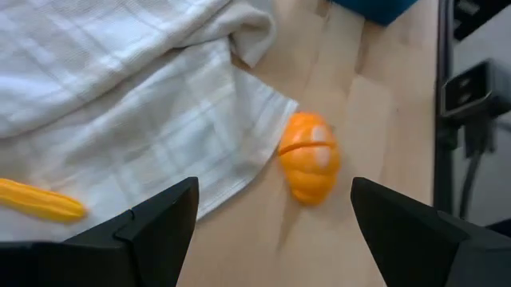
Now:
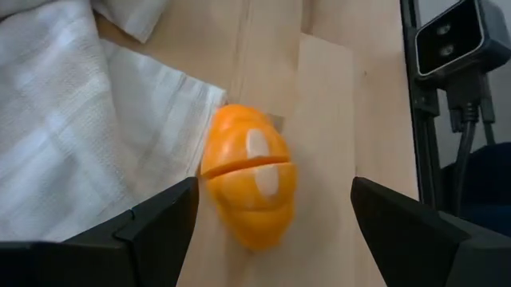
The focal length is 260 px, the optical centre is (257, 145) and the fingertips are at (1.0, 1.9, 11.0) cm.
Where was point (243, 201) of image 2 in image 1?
[304, 167]
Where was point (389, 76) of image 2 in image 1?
[419, 112]
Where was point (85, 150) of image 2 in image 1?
[219, 122]
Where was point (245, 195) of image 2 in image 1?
[306, 163]
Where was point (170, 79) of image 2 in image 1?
[265, 91]
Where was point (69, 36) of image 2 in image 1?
[217, 60]
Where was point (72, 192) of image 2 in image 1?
[208, 145]
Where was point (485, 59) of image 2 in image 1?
[491, 107]
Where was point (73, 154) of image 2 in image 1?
[212, 123]
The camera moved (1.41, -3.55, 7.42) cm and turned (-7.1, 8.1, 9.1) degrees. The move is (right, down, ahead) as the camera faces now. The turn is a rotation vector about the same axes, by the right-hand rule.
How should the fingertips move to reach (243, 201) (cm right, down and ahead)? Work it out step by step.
In image 1: (304, 167)
Lens distortion: small
Corrected for the turn = (304, 167) rotated by (7.1, -8.1, -9.1) degrees = (267, 130)
Shift in y = 130 - 201 = -71 px
Pixels from centre = 130 - 145 = -15 px
Depth = (focal length * move down - pixels from centre * move ahead) / shift = (260 * (-3.55) - (-15) * 7.42) / (-71) = (-923 - (-111.3)) / (-71) = -811.7 / (-71) = 11.4 cm
Right of the camera = (x - centre x) * depth / focal length = (243 - 257) * 11.4 / 260 = -0.6 cm
Down from the camera = (y - centre y) * depth / focal length = (201 - 145) * 11.4 / 260 = 2.5 cm
Offset = (right, down, depth) - fingertips = (-0.6, 2.5, 11.4) - (1.0, 1.9, 11.0) = (-1.6, 0.6, 0.4) cm
Is that point where the fingertips would close? yes
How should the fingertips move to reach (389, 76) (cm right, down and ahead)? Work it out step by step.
In image 1: (419, 112)
Lens distortion: small
Corrected for the turn = (419, 112) rotated by (7.1, -8.1, -9.1) degrees = (366, 61)
Shift in x = 366 - 389 = -23 px
Pixels from centre = 366 - 257 = 109 px
Depth = (focal length * move right - pixels from centre * move ahead) / shift = (260 * 1.41 - 109 * 7.42) / (-23) = (366.6 - 808.78) / (-23) = -442.18 / (-23) = 19.2 cm
Right of the camera: about 9.9 cm
Down from the camera: about -5.2 cm
Offset = (right, down, depth) - fingertips = (9.9, -5.2, 19.2) - (1.0, 1.9, 11.0) = (8.9, -7.1, 8.2) cm
Is that point where the fingertips would close? no
